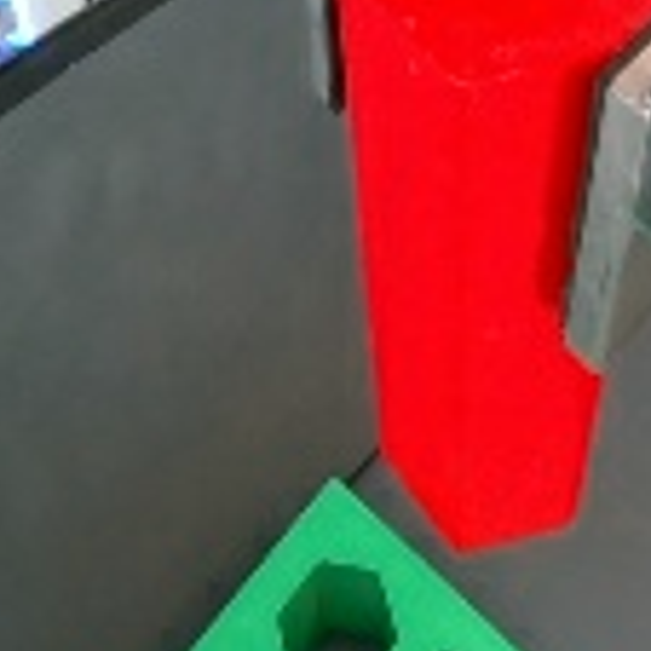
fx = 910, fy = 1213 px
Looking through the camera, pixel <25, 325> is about 0.419 meters away.
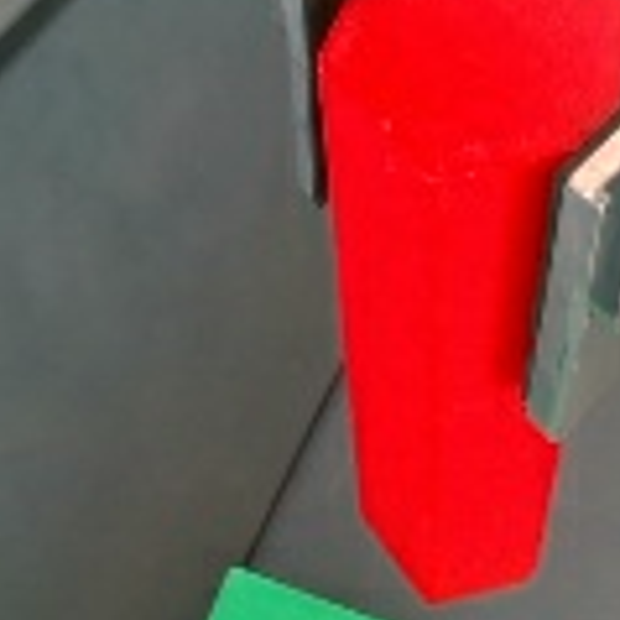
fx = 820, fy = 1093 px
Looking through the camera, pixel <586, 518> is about 0.418 meters away.
